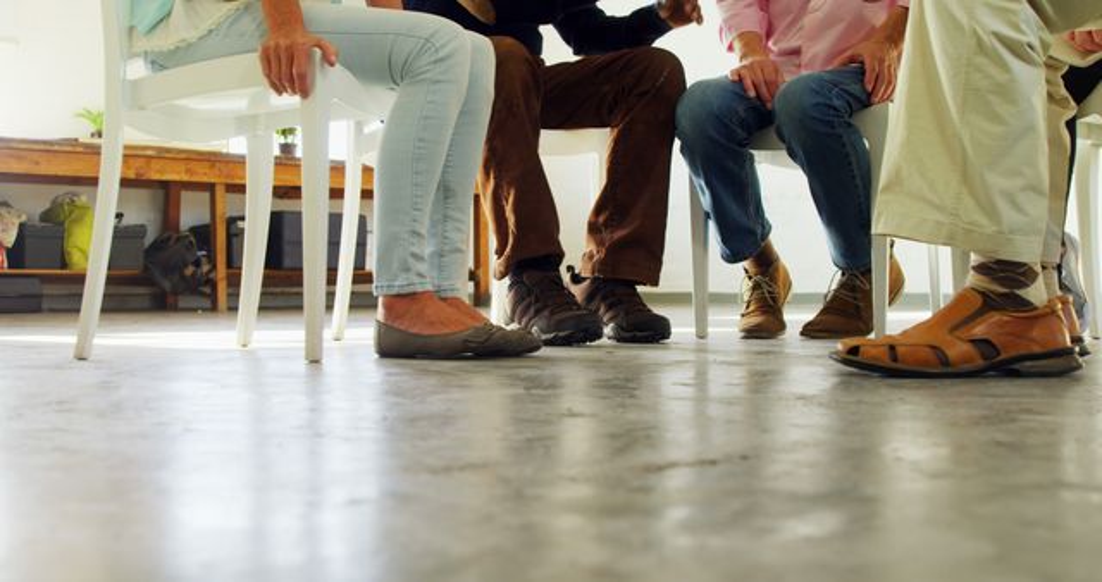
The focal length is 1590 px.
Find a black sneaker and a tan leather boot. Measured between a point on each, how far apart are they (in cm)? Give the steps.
Black sneaker: pixel (620, 309), depth ≈ 268.8 cm
Tan leather boot: pixel (765, 303), depth ≈ 293.5 cm
Offset in the image plane ≈ 27.8 cm
Depth offset = 293.5 − 268.8 = 24.7 cm
Straight-line distance = √(offset in the image plane² + depth offset²) = √(27.8² + 24.7²) = 37.2 cm
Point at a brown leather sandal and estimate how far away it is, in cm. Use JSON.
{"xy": [970, 343], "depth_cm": 203.1}
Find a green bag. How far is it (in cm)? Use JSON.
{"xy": [73, 224], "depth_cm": 464.4}
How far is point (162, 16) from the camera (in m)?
2.38
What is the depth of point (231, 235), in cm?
483.3
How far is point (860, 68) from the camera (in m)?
2.66
